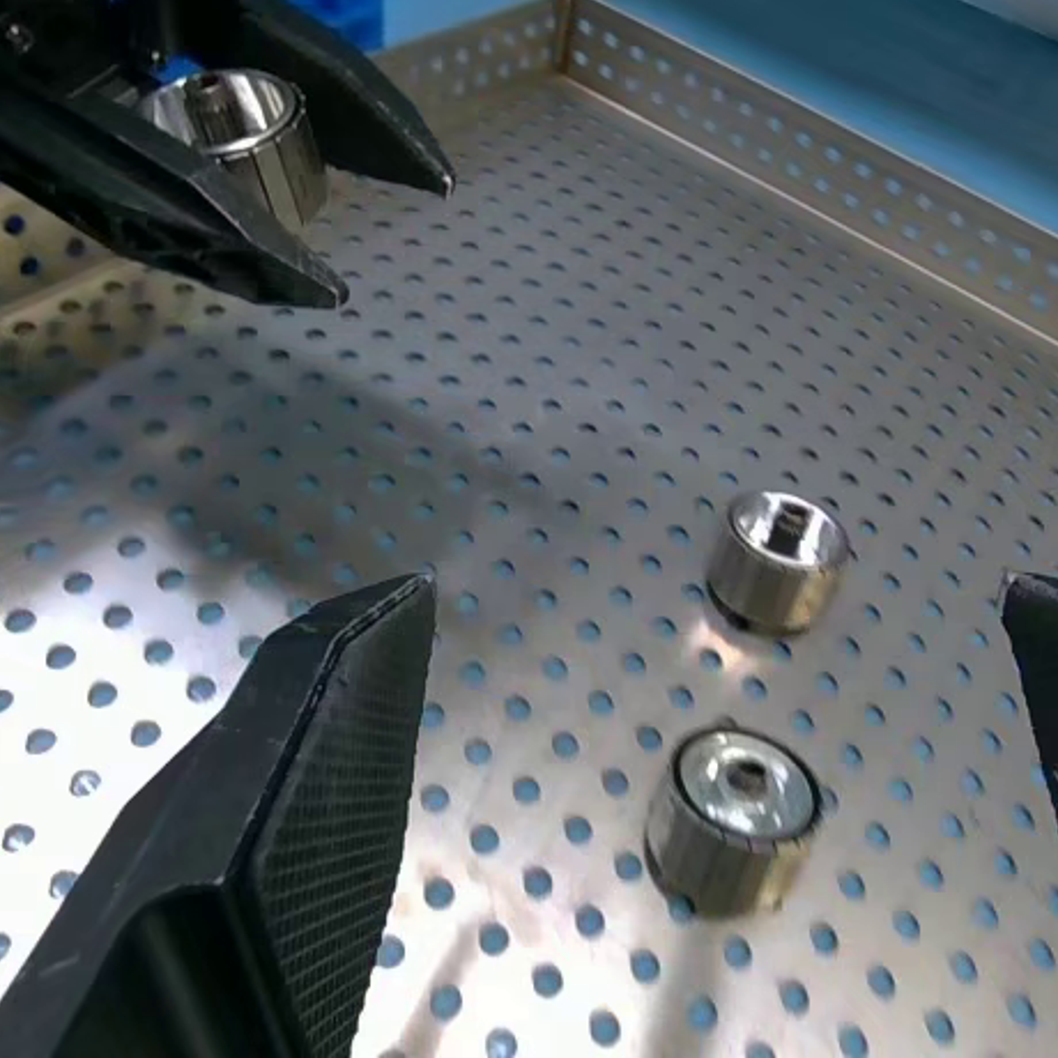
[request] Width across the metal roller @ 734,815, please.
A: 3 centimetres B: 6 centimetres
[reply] A: 3 centimetres
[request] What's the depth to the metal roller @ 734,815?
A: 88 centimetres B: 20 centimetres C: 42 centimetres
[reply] B: 20 centimetres
